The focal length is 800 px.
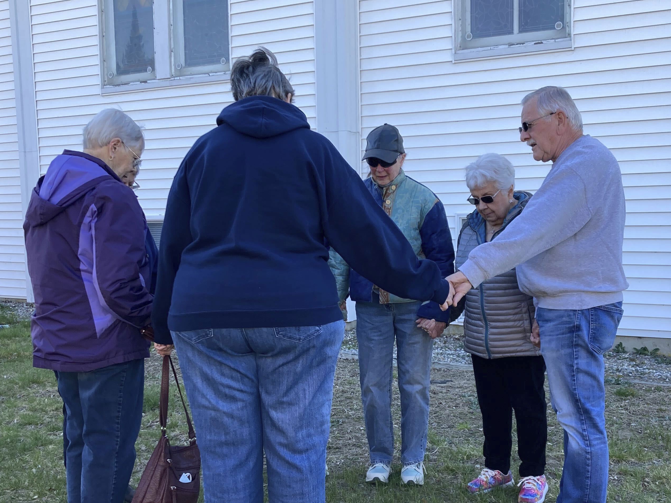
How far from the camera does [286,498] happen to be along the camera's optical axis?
295 centimetres

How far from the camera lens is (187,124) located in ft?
33.5

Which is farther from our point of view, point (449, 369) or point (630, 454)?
point (449, 369)

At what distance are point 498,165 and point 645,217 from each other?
156 inches

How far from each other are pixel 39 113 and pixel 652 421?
9.45 metres

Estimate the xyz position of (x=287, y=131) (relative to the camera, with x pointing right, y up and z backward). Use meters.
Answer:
(-0.16, 0.42, -2.82)

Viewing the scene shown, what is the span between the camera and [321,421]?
9.74ft

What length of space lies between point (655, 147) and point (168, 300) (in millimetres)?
5518

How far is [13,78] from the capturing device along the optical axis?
1206 centimetres

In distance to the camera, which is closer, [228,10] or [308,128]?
[308,128]

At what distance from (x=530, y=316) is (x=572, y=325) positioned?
0.62 meters

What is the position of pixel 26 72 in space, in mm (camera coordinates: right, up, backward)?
(-4316, 2508, -11758)

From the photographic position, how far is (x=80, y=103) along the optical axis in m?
11.3

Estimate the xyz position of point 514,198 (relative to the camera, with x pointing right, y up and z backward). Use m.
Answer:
(0.90, 0.27, -3.97)

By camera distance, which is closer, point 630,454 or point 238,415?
point 238,415

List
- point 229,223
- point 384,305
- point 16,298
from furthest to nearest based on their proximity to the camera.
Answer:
1. point 16,298
2. point 384,305
3. point 229,223

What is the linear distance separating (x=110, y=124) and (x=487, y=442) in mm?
2470

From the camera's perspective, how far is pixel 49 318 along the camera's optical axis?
334 cm

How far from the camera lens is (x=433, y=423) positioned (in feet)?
18.2

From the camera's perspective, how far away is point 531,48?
304 inches

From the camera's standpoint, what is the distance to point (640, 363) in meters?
7.07

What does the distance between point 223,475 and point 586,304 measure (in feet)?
5.23

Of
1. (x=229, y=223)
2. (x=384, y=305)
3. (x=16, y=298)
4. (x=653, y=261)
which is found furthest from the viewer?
(x=16, y=298)
